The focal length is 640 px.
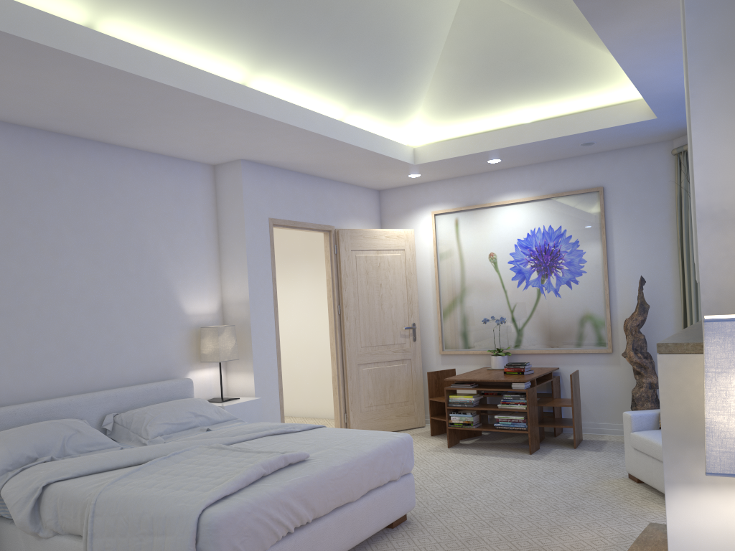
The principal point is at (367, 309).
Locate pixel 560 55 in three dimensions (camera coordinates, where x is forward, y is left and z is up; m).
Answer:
(4.60, -1.40, 1.84)

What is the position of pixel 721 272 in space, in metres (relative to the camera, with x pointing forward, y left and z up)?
(1.59, -0.88, 0.09)

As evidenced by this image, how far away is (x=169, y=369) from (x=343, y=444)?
1867mm

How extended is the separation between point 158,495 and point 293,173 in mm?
3575

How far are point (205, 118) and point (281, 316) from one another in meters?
3.88

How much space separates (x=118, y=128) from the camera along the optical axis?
4.08 meters

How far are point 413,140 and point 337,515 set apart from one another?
3719mm

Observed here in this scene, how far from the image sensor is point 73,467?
124 inches

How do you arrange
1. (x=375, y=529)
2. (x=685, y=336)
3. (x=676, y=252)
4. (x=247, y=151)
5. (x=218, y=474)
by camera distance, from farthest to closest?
(x=676, y=252) → (x=247, y=151) → (x=375, y=529) → (x=218, y=474) → (x=685, y=336)

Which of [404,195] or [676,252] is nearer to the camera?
[676,252]

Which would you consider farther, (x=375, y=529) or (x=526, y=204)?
(x=526, y=204)

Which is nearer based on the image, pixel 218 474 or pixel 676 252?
pixel 218 474

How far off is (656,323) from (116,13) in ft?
15.1

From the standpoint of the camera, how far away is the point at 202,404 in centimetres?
442

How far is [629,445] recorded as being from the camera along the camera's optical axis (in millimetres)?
4226

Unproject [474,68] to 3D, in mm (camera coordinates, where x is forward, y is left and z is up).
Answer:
(4885, -819, 1854)

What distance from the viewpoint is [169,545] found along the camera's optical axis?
97.7 inches

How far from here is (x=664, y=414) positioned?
161 centimetres

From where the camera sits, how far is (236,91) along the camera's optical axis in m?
3.79

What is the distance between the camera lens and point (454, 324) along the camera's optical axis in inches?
252

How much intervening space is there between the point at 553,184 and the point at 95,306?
13.2 feet

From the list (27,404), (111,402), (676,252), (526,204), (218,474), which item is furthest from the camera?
(526,204)

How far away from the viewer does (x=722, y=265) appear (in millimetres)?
1586
